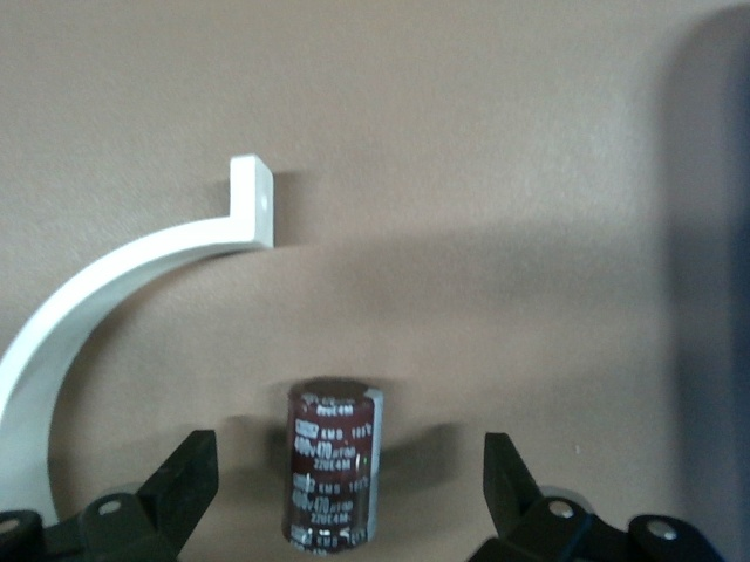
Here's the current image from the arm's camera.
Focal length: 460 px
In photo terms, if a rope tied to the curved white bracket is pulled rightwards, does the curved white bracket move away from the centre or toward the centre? toward the centre
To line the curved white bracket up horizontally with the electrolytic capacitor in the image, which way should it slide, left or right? right
